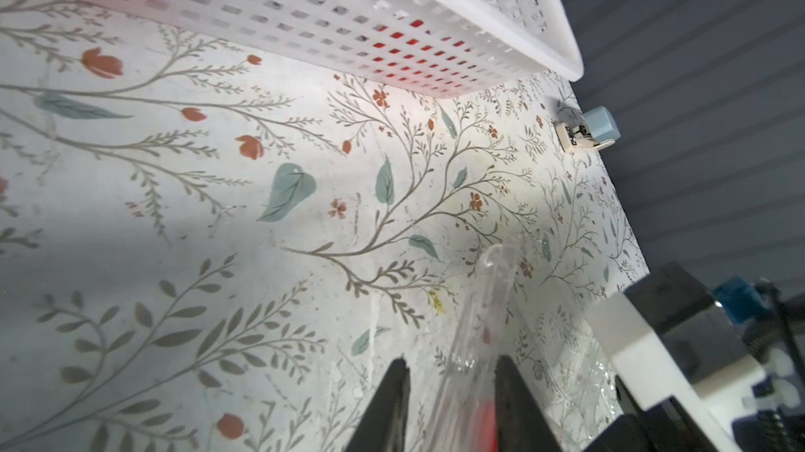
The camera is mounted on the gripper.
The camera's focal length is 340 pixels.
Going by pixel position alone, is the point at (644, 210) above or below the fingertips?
Above.
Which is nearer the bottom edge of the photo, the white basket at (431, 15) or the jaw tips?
The jaw tips.
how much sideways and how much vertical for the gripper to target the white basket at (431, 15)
Left: 0.8 centimetres, up: 8.1 centimetres.
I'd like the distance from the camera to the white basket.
15.2 centimetres.
